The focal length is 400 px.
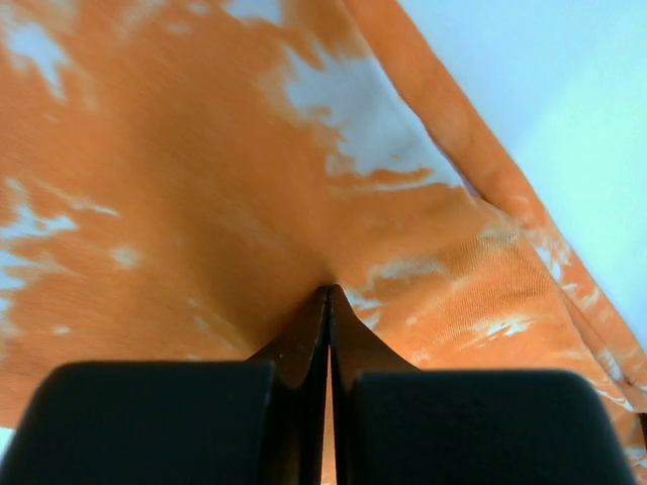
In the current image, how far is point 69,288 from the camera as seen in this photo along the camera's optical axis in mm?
110

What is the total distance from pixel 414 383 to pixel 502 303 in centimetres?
16.3

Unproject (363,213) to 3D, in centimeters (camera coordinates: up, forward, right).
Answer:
(1.0, 13.7, 1.2)

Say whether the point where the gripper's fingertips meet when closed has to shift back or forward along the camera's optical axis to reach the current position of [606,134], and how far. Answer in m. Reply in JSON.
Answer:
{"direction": "forward", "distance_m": 0.033}

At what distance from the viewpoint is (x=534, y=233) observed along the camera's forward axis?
0.612ft

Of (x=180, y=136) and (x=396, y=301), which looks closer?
(x=180, y=136)

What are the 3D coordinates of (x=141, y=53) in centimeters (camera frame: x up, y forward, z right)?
(4.4, 9.1, -4.4)

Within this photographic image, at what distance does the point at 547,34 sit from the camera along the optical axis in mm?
142

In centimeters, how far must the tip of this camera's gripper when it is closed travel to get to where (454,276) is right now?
5.5

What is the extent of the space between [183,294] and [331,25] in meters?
0.089

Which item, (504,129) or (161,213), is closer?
(161,213)

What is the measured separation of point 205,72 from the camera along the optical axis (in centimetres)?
9.8

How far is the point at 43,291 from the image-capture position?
10.8 cm

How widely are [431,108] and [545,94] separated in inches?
2.30

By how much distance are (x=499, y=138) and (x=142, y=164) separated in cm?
12.9

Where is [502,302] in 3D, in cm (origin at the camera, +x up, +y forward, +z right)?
(-2.6, 17.8, 7.9)

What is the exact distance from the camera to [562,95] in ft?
0.522

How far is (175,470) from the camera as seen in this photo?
0.096 feet

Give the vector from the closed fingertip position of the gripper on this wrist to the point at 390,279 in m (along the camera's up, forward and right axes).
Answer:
(0.005, 0.005, 0.026)

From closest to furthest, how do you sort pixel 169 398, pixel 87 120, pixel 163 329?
pixel 169 398 < pixel 87 120 < pixel 163 329

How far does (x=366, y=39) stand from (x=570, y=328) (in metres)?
0.188

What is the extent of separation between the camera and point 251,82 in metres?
0.104

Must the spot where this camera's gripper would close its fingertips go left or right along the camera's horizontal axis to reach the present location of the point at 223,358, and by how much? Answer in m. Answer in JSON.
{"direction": "left", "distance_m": 0.036}

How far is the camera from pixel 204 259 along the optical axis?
121 millimetres

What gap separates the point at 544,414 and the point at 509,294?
0.159 metres

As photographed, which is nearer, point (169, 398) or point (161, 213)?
point (169, 398)

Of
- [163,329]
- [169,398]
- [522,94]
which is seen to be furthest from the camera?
[522,94]
